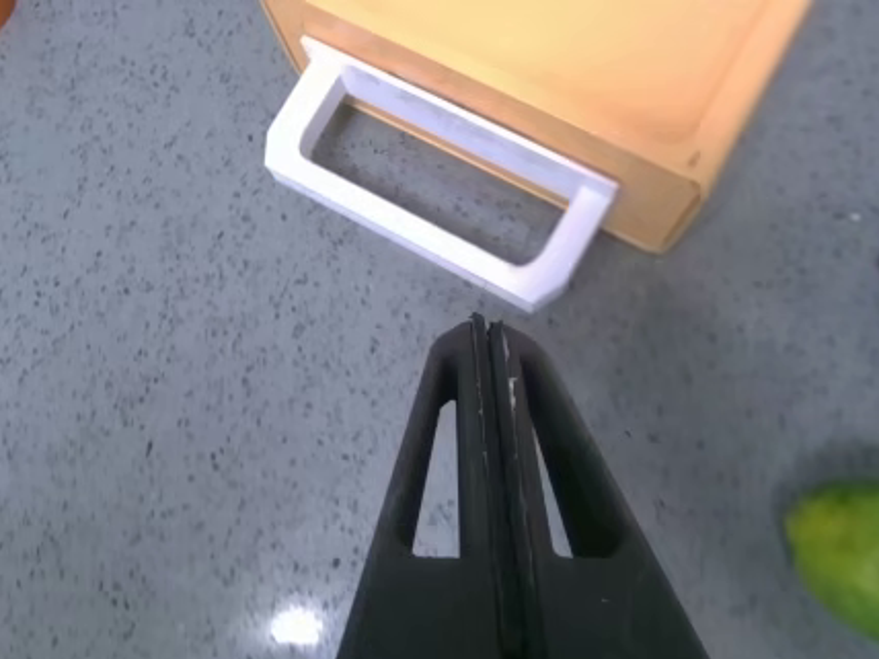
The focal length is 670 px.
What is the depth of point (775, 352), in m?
0.30
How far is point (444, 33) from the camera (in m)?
0.25
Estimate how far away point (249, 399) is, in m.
0.32
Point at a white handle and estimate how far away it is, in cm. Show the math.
Location: (339, 74)
Edges: (286, 104), (582, 252)
Size in the image = √((582 - 286)² + (252 - 104)²) = 331 px
True size ≈ 14.4 cm
Depth = focal length × true size / size in the image = 670 × 14.4 / 331 = 29.1 cm
